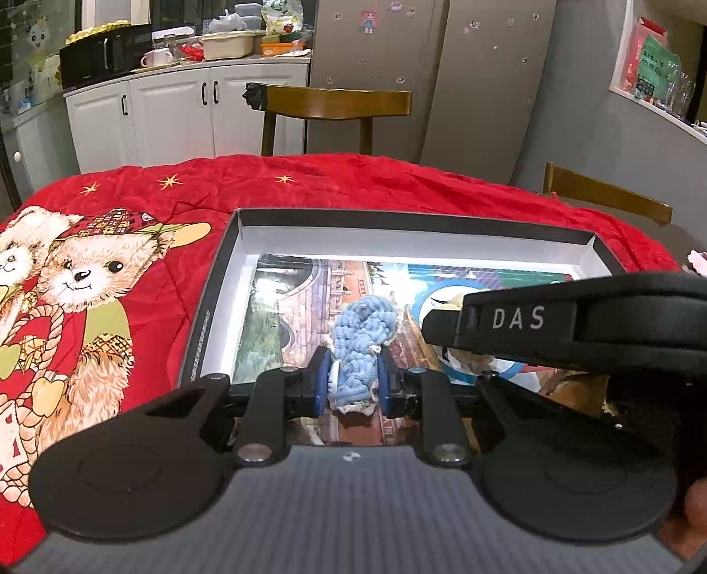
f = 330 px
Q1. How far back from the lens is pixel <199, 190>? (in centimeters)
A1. 31.6 cm

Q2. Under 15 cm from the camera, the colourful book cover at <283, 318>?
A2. No

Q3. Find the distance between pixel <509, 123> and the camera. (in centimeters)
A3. 118.1 cm

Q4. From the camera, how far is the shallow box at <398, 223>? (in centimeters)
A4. 24.1 cm

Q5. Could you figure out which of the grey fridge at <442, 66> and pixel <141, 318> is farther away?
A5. The grey fridge at <442, 66>

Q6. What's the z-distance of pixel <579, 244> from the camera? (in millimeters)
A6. 265 mm

